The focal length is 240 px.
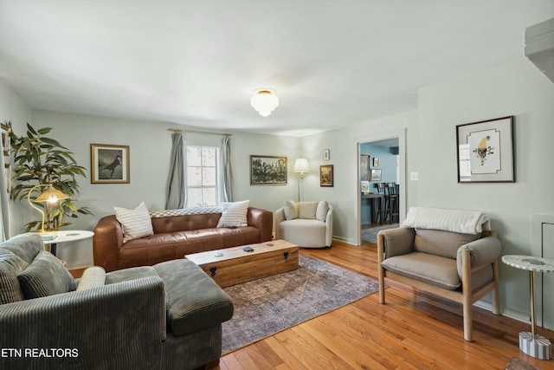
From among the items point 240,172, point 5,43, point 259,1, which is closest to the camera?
point 259,1

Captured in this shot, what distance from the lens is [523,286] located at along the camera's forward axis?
7.03 feet

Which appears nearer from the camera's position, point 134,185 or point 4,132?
point 4,132

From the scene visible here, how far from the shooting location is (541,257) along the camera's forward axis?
6.62 feet

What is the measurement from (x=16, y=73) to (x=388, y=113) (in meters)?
4.49

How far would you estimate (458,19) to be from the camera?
1.57 m

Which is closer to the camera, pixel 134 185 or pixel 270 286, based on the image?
pixel 270 286

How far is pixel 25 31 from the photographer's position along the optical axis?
5.38ft

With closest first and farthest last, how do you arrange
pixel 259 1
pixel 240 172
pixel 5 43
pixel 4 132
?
pixel 259 1
pixel 5 43
pixel 4 132
pixel 240 172

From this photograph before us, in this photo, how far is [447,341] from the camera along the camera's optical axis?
6.03 feet

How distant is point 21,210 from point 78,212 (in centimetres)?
62

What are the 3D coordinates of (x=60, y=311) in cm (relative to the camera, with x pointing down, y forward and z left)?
(58, 111, 100)

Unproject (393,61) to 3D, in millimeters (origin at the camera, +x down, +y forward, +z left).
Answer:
(-1081, 2131, -1024)

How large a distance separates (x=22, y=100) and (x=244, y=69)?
2.92m

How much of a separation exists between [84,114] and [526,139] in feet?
17.5

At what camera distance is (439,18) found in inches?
61.4

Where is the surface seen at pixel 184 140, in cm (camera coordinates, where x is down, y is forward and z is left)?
(-82, 448, 171)

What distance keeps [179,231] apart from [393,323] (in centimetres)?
323

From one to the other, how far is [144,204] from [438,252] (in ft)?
12.9

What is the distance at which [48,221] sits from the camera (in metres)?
2.83

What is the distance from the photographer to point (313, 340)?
1886 millimetres

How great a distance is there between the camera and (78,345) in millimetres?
1152

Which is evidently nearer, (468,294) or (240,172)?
(468,294)
